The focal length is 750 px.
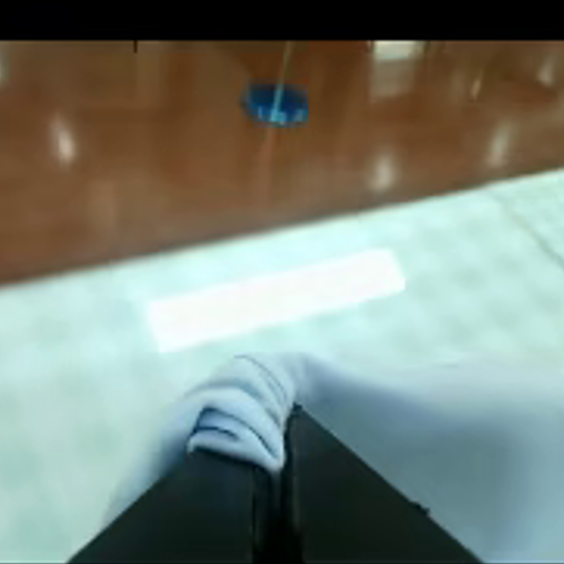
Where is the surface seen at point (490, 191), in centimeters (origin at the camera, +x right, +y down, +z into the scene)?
(31.6, -13.7, 113.9)

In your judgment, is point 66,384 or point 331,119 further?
point 331,119

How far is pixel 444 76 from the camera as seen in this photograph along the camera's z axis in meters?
1.35

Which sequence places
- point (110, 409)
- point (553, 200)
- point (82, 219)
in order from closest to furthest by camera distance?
point (110, 409), point (82, 219), point (553, 200)

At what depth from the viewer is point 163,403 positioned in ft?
2.54

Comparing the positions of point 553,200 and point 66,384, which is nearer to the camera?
point 66,384

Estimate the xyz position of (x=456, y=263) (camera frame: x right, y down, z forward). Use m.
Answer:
(0.235, -0.025, 1.012)

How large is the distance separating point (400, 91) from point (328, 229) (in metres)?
0.40

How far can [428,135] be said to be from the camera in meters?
1.21

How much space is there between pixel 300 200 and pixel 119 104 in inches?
12.32

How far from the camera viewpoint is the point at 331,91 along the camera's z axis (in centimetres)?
124.8

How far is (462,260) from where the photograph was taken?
1.02 m

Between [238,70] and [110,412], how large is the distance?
690 millimetres

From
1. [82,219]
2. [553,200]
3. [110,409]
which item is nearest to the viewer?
[110,409]

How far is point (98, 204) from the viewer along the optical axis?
37.76 inches

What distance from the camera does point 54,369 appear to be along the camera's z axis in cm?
77.5

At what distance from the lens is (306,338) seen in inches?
34.35

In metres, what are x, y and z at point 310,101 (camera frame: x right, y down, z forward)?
(0.045, -0.290, 1.214)

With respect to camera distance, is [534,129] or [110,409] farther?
[534,129]

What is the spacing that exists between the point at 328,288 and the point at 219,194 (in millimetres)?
207

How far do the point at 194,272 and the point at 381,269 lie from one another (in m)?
0.24

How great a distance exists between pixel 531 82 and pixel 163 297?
0.88 m

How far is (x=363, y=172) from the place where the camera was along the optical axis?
110.9 centimetres
